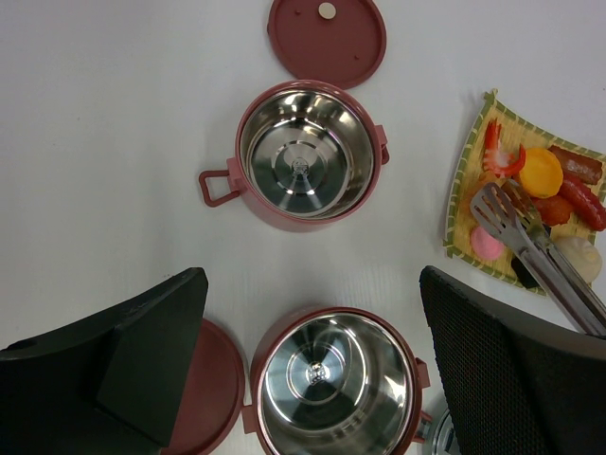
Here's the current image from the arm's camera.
Tell me if the point at (436, 188) is nearer to the camera than 0.2m. Reply YES or NO. NO
Tell me the distance from the viewpoint to the point at (124, 237). Report lengths in meters. Just the number. 0.371
Q: distance between the point at (124, 237) and the point at (178, 69), in meters? Just the number. 0.193
